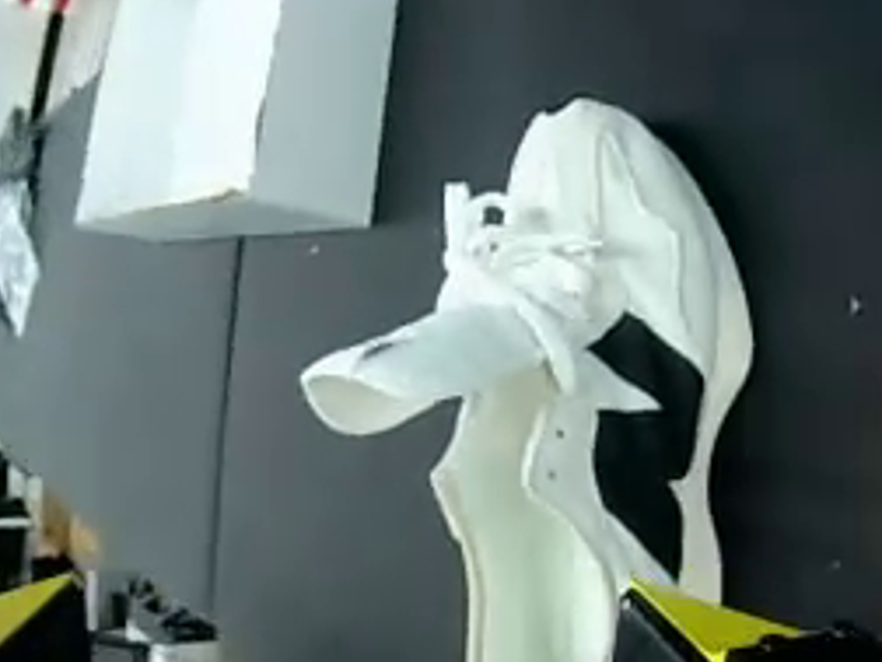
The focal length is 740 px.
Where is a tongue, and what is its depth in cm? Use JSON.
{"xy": [376, 383], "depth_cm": 24.1}
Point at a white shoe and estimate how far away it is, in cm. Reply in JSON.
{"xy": [586, 338], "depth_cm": 27.5}
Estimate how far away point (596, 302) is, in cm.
28.1
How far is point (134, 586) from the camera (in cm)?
224.5
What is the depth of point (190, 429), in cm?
71.2
